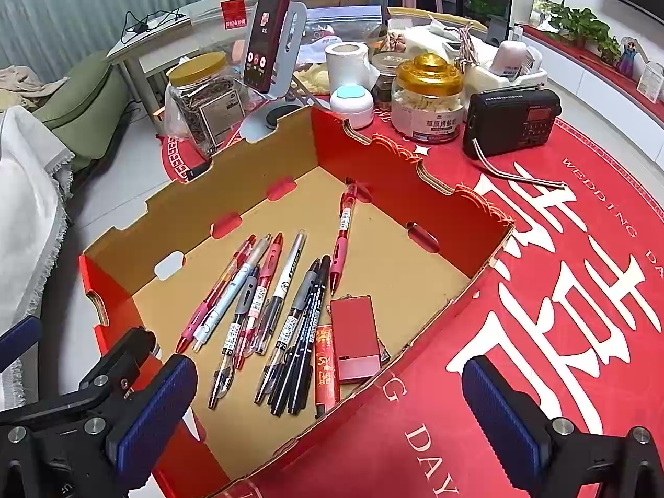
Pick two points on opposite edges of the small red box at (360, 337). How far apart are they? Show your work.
True size ≈ 3.4 cm
Opposite edges: (334, 341), (377, 336)
Size in pixels = √((377 - 334)² + (341 - 336)²) = 43 px
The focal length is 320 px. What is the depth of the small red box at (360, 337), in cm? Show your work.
Distance from the camera = focal length · true size / size in pixels = 320 · 3.4 / 43 = 25.3 cm
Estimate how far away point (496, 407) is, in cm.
8.2
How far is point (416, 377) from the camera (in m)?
0.245
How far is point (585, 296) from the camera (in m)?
0.258
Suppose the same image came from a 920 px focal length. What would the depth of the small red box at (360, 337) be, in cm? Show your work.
Distance from the camera = focal length · true size / size in pixels = 920 · 3.4 / 43 = 72.7 cm
